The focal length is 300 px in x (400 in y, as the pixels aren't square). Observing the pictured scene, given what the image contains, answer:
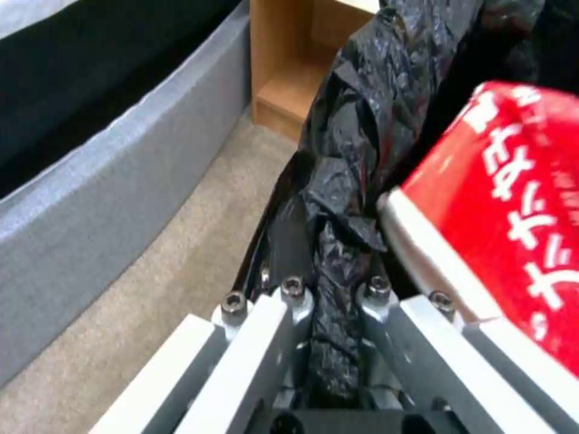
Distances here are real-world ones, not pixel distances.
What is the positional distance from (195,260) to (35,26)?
1.117 feet

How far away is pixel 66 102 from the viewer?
1.266 feet

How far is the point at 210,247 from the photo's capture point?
579mm

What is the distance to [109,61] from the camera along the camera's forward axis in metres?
0.422

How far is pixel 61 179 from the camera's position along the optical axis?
394 mm

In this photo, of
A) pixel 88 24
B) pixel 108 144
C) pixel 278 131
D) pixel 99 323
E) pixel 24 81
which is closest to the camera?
pixel 24 81

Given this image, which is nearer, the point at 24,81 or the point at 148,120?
the point at 24,81

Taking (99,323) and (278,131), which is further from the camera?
(278,131)

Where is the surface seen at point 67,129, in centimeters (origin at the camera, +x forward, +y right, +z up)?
(39.6, -30.1, 9.0)

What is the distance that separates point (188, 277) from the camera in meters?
0.543

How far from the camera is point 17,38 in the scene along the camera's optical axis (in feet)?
1.050

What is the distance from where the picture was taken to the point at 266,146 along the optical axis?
73.7 cm

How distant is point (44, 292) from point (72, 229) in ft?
0.261

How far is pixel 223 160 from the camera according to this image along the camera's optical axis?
703 millimetres

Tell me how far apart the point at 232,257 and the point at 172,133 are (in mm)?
203

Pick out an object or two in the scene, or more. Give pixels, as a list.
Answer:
- crinkled bag (338, 181)

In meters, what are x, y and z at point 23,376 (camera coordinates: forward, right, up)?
(0.439, -0.399, -0.180)

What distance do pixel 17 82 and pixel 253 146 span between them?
1.498ft
